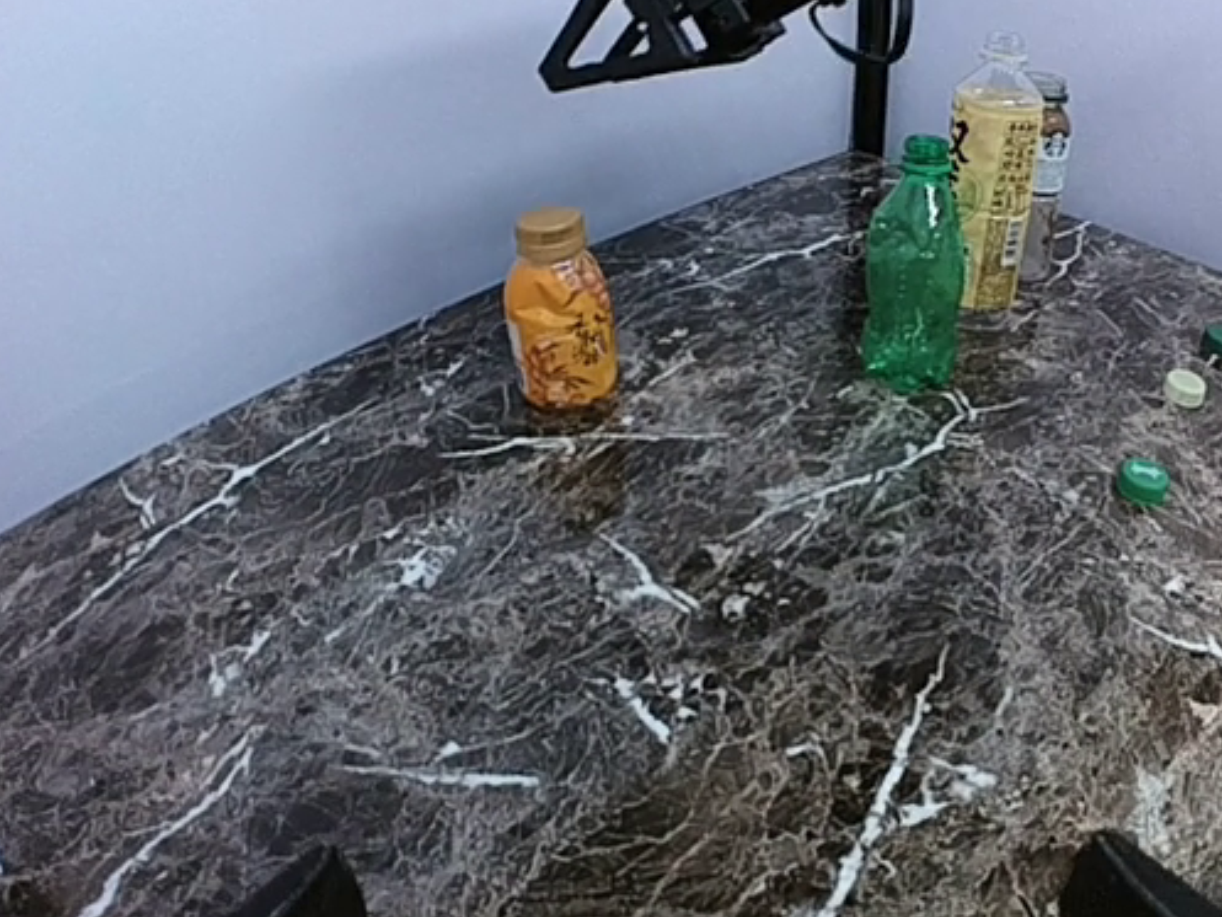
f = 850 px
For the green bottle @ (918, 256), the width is 6cm.
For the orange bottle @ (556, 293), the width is 6cm.
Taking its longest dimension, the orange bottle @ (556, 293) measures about 12cm.
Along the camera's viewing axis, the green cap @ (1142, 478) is 43cm out.
